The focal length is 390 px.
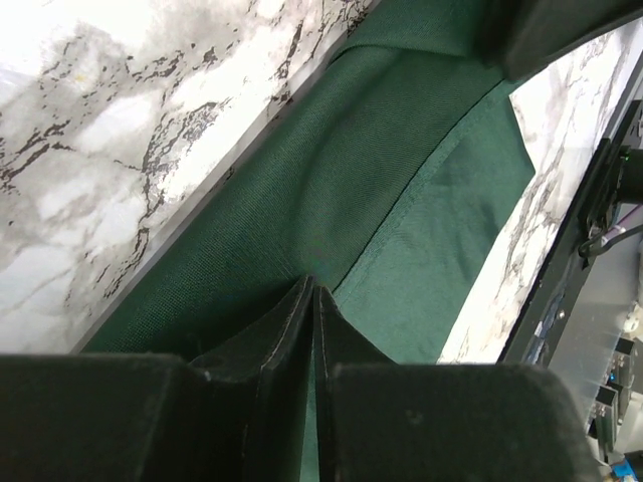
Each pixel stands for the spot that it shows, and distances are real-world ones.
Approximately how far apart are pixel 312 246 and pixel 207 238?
43 mm

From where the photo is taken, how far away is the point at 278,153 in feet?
0.419

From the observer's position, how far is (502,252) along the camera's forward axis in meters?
0.289

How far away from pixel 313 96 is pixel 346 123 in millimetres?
18

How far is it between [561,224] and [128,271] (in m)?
0.413

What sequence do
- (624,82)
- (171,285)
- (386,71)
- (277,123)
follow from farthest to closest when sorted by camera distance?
(624,82) > (386,71) > (277,123) > (171,285)

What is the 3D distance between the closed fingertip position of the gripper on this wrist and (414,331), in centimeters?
8.8

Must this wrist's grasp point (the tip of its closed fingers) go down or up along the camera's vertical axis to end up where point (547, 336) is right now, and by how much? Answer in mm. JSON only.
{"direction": "down", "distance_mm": 77}

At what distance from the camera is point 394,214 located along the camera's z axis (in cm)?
17.6

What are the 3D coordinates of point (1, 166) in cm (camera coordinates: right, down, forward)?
(-7.1, -1.7, 8.5)

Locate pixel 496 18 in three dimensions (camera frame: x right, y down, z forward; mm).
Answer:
(66, -87, 150)

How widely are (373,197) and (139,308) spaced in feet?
0.324

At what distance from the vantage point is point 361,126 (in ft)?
0.503

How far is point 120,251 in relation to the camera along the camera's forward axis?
106mm

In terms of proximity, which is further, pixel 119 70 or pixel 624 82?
pixel 624 82

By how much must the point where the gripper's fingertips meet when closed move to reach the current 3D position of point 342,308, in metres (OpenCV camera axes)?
(0.014, 0.008, 0.019)

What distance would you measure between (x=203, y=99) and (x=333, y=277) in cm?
8.0

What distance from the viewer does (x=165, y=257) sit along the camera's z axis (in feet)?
0.369

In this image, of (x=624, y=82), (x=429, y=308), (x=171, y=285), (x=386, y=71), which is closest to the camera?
(x=171, y=285)

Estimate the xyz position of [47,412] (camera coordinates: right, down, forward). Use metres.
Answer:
(-0.022, 0.013, 0.031)

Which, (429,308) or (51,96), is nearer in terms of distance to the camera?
(51,96)

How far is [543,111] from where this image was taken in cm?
28.9

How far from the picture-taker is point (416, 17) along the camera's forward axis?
0.509 feet

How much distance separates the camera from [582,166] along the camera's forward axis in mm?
385

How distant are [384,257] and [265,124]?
0.084 metres

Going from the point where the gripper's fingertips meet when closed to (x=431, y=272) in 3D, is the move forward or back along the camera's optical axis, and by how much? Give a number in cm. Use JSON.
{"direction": "forward", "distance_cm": 6.2}

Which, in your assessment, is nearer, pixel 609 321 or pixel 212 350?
pixel 212 350
